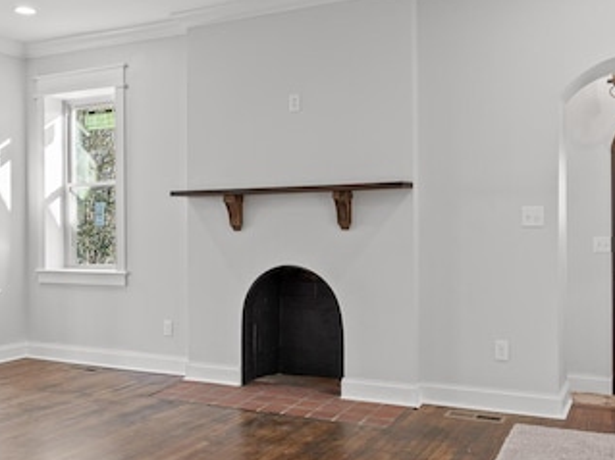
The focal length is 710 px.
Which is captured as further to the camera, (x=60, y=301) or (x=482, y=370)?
(x=60, y=301)

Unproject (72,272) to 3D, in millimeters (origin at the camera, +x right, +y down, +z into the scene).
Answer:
(-2066, 373, 6048)

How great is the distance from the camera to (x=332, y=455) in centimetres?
363

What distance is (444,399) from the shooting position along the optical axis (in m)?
4.69

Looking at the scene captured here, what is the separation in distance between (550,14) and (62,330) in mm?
4562

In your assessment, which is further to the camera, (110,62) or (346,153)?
(110,62)

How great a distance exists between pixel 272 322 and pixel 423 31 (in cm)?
246

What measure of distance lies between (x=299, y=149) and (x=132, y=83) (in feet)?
5.74

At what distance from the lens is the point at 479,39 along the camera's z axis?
462cm

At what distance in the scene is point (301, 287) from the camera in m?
5.62

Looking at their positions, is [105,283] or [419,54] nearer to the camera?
[419,54]

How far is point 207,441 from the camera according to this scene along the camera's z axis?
12.5ft

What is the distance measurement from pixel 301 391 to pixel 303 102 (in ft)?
6.70

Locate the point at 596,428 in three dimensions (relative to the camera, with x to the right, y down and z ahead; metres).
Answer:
(1.63, 1.13, 4.21)

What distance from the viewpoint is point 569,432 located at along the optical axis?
4.08 m

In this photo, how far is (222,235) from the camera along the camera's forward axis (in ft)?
17.3

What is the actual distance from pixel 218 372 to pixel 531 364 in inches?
86.2

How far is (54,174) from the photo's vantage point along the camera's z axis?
245 inches

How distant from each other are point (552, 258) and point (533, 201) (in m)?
0.37

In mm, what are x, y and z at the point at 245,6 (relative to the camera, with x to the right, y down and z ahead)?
(-454, -1616, 5110)

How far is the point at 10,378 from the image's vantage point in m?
5.32
